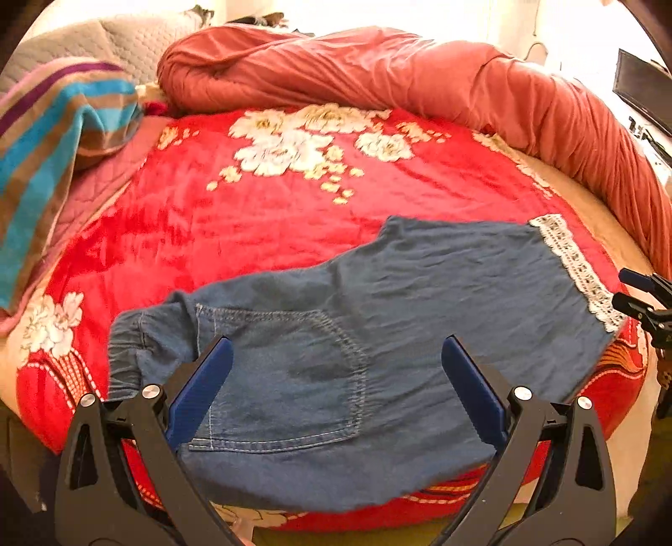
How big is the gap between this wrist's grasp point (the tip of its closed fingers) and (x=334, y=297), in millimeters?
74

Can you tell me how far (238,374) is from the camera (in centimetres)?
14.9

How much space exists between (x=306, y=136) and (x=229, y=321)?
381 mm

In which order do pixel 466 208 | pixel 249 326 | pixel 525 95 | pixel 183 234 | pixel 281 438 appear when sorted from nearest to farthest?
pixel 281 438
pixel 249 326
pixel 183 234
pixel 466 208
pixel 525 95

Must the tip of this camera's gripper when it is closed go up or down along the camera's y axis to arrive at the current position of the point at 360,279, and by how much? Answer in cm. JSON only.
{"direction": "up", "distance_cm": 2.5}

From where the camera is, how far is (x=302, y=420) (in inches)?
5.39

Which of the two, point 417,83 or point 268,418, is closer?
point 268,418

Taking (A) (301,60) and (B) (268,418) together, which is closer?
(B) (268,418)

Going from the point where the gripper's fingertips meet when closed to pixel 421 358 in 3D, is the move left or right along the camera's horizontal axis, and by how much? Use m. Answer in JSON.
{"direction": "right", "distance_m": 0.064}

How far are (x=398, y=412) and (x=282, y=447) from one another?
7.8cm

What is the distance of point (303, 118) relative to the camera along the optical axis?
0.488 m

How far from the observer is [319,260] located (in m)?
0.245

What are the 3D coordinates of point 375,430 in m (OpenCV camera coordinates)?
(0.025, 0.102, 0.139)

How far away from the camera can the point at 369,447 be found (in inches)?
5.20

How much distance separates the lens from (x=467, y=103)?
50.4cm

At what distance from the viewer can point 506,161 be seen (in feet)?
1.454

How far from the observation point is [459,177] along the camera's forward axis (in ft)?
1.263

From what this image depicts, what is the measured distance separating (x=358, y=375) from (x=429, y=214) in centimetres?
22.4

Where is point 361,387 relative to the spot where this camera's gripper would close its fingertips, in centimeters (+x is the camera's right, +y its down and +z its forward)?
(1.7, 4.3, 2.6)

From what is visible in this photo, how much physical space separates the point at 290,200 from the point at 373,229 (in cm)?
10.8

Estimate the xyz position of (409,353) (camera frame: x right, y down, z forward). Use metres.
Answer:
(0.054, 0.062, 0.178)

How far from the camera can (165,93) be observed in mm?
522

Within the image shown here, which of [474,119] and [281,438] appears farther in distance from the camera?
[474,119]

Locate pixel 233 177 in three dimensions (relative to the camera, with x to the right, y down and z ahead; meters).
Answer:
(-0.148, -0.133, 0.340)

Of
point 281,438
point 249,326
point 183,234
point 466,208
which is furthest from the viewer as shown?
point 466,208

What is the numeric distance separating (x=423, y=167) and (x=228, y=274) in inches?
13.47

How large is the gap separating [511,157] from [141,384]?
0.730 meters
